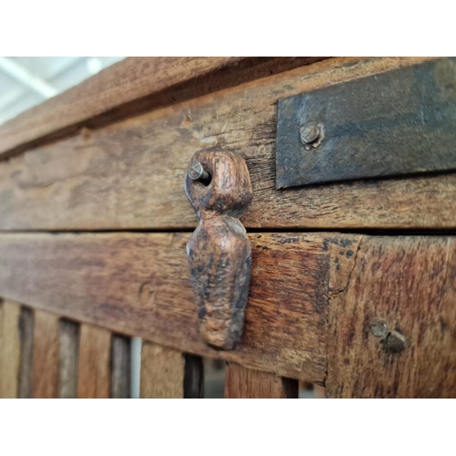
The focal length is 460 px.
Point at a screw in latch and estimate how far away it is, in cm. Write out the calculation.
Position in the image: (311, 135)
Opposite edges: (309, 150), (312, 122)
Span in the image = sqrt((312 - 309)**2 + (150 - 122)**2) = 28 px
True span ~ 1.0 cm
Depth = focal length * true span / span in the image = 460 * 1.0 / 28 = 16.4 cm
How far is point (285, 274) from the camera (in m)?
0.174
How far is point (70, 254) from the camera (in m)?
0.246
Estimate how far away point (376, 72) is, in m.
0.158
